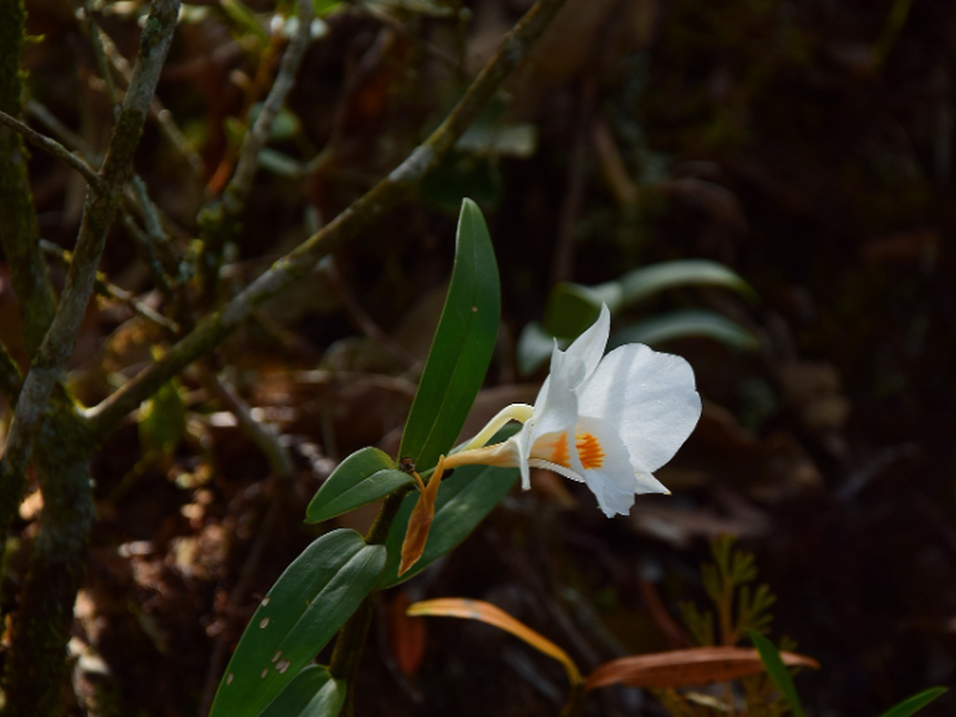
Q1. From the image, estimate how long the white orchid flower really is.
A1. 6.1 cm.

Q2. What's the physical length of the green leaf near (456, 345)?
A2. 6.7 cm.

